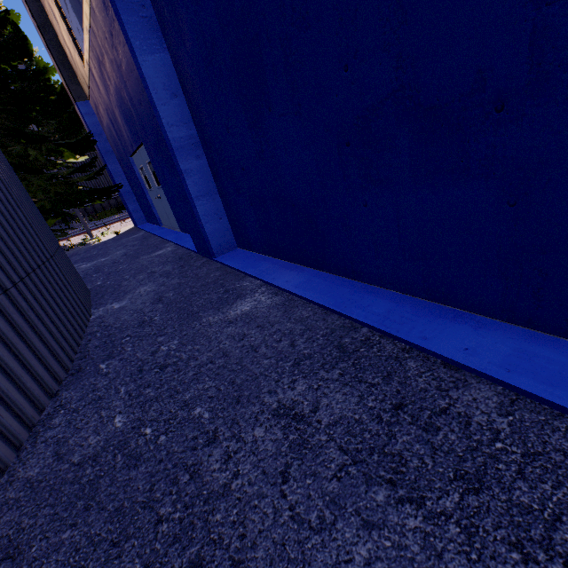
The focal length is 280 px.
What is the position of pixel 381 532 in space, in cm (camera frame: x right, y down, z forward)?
(39, 100, 114)

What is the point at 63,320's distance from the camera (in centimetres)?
331

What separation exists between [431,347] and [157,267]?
208 inches

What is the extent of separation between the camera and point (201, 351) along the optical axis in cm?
263

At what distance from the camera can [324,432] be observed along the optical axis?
5.21 ft

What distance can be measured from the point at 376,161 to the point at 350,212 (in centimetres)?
53

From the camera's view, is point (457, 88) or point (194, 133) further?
point (194, 133)

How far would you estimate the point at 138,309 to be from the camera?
399cm

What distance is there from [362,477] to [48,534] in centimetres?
166

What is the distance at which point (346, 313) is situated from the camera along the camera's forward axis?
2.47 metres

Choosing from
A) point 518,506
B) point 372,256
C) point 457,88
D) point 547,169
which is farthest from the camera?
point 372,256

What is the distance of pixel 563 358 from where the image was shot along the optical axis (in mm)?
1552

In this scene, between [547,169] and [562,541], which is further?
[547,169]

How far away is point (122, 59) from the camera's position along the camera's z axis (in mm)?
4219

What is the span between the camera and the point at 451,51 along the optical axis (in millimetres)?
1486

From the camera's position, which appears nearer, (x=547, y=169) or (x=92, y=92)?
(x=547, y=169)

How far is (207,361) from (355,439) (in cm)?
143

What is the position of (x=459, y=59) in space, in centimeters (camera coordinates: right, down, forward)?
(91, -116, 147)

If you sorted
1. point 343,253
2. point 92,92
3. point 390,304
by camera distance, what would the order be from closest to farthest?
point 390,304 → point 343,253 → point 92,92

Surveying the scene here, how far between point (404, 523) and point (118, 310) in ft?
13.9

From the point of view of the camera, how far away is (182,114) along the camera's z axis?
4.29m

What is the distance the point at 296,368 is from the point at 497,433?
119 centimetres

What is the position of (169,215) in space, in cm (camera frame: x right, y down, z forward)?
(-369, -223, 920)
